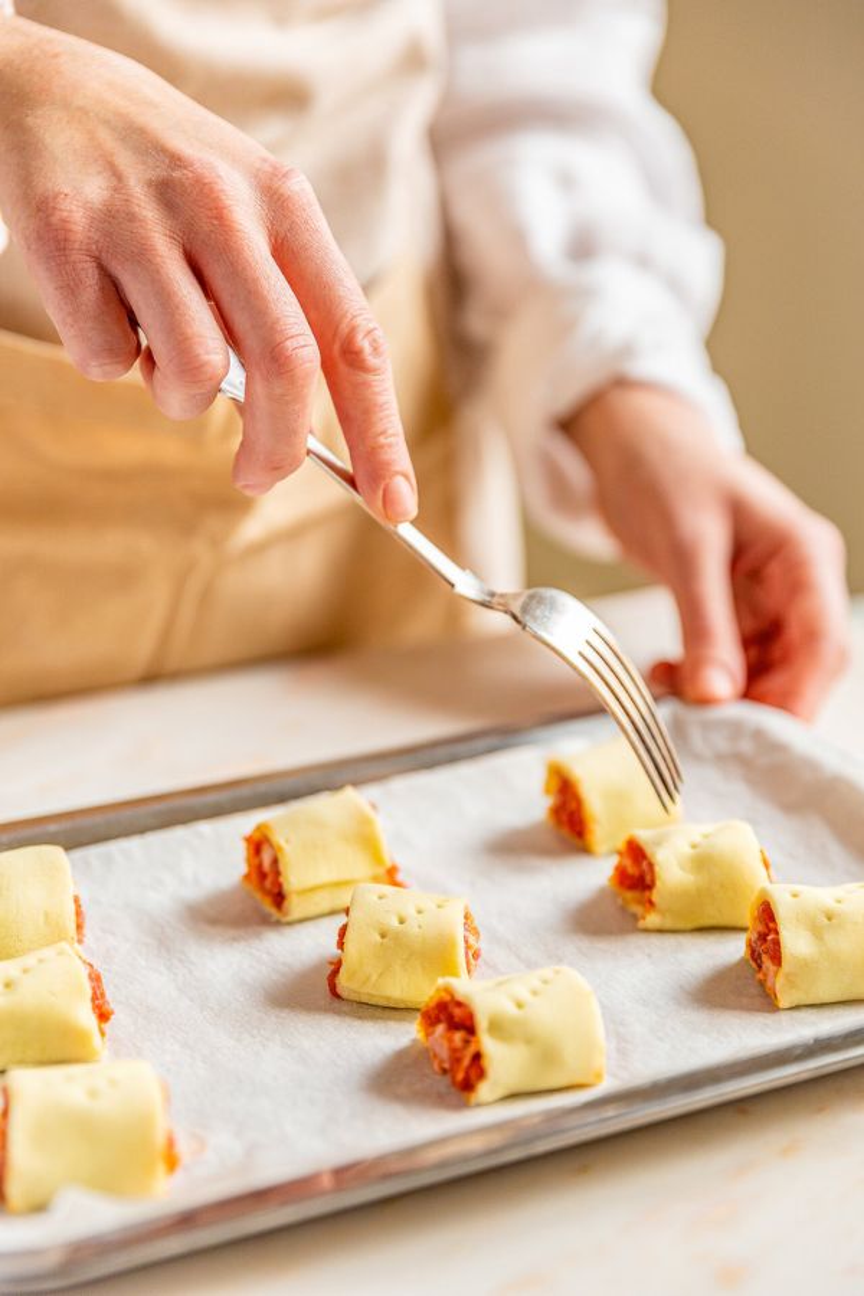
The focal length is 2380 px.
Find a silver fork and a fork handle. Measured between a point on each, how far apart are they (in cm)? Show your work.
Silver fork: at (537, 624), depth: about 65.9 cm
Fork handle: at (350, 486), depth: about 61.8 cm
Difference across the image: about 6.2 cm
Depth difference = 65.9 - 61.8 = 4.1 cm
Straight-line distance = sqrt(difference across the image^2 + depth difference^2) = sqrt(6.2^2 + 4.1^2) = 7.4 cm
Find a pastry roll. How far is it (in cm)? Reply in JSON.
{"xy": [514, 1034], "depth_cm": 55.3}
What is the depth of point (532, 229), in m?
0.846
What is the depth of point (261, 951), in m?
0.620
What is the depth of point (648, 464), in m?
0.797
